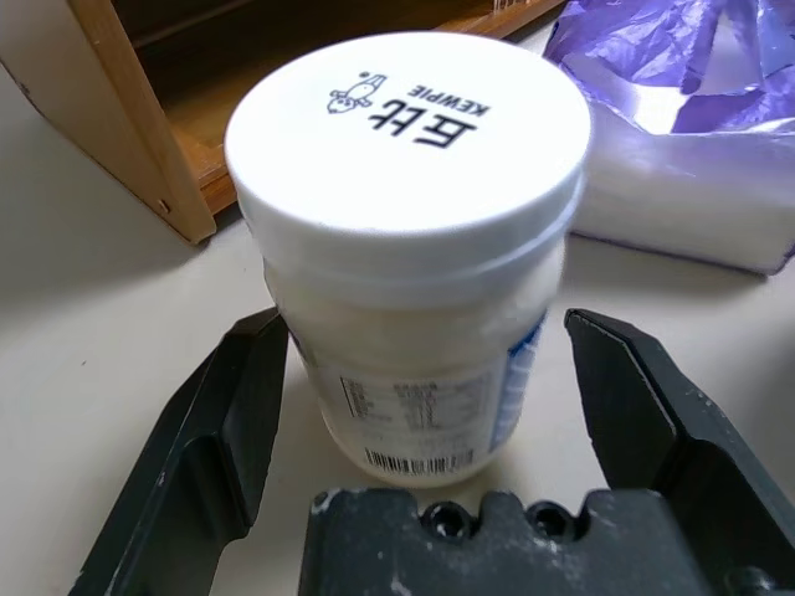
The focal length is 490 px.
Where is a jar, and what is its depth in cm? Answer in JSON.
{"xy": [406, 164], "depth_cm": 6.3}
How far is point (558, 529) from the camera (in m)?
0.063
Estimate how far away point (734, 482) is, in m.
0.065
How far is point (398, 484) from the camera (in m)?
0.109
